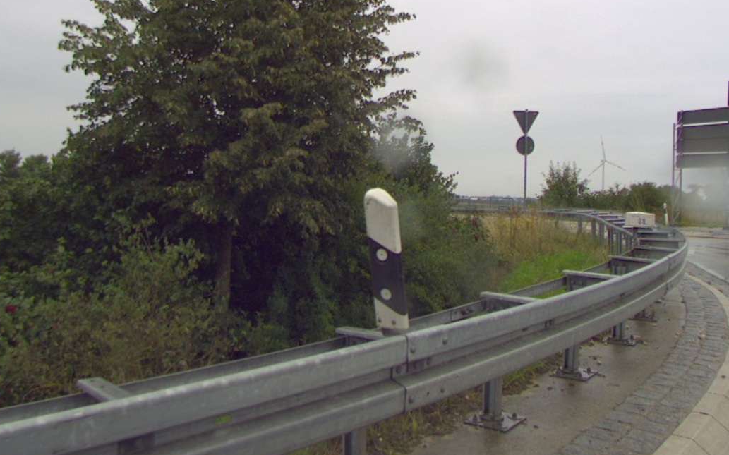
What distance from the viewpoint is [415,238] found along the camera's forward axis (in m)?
11.0

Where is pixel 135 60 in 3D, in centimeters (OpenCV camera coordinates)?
(-290, -204, 851)

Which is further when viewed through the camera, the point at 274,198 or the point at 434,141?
the point at 434,141

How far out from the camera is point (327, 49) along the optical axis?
28.8ft

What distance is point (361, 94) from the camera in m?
9.08

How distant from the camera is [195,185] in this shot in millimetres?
7773

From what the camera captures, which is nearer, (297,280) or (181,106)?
(181,106)

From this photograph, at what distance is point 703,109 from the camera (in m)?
28.2

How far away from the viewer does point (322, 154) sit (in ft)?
26.9

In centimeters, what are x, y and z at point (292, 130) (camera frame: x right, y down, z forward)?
(-83, -107, 797)

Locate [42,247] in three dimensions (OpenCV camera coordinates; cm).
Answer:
(-433, 27, 899)

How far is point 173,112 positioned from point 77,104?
1.82m

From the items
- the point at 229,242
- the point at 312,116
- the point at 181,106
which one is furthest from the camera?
the point at 229,242

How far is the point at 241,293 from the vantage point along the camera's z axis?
10.3 meters

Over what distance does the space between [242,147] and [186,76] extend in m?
1.52

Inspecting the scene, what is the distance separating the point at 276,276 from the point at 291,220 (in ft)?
6.44

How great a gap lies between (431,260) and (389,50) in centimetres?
297

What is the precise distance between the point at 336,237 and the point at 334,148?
171 cm

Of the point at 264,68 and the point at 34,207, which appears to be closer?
the point at 264,68

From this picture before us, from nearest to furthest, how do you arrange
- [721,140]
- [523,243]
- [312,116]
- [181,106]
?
[181,106]
[312,116]
[523,243]
[721,140]

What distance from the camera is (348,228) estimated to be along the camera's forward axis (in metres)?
10.2

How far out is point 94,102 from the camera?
863cm

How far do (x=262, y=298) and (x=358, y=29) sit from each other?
3.90 meters
